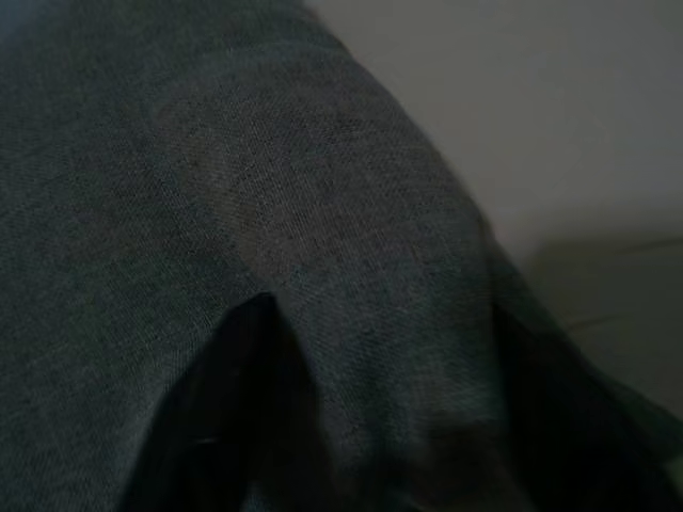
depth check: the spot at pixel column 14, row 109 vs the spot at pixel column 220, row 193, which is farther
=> The spot at pixel column 14, row 109, I'd say.
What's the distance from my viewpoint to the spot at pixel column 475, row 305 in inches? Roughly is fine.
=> It's 3 inches away.
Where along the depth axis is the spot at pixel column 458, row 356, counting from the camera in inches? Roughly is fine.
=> Roughly 3 inches.
